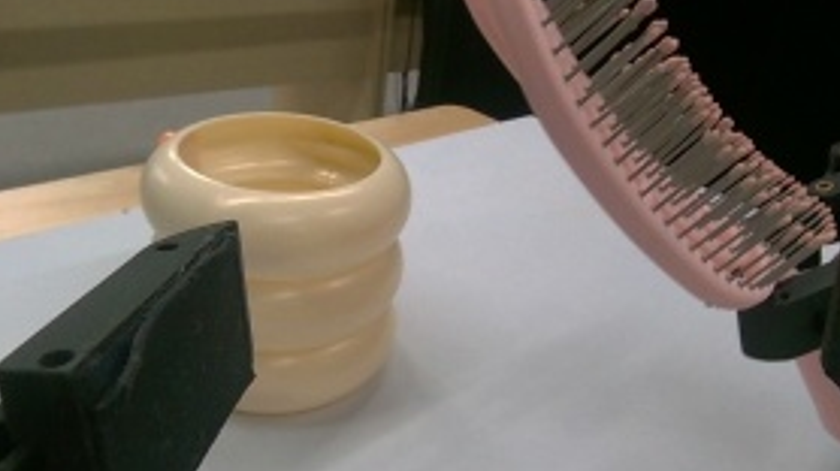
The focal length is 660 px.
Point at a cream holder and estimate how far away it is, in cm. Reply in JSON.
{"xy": [282, 173], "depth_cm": 29.2}
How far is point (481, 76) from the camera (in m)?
1.507
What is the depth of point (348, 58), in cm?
186.9
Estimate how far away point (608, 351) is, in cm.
34.2
